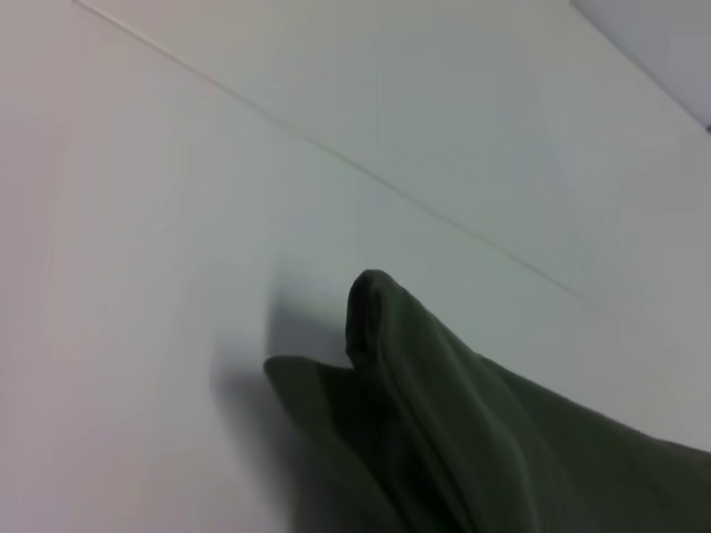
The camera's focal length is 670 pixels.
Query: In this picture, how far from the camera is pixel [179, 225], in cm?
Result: 24.7 cm
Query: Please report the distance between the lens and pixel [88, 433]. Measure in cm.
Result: 18.5 cm
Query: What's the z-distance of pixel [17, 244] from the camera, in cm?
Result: 20.2 cm
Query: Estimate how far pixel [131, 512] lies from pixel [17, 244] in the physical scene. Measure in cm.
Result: 8.5 cm
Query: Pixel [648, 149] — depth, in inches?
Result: 30.1 in
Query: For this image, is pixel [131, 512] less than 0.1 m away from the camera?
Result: no
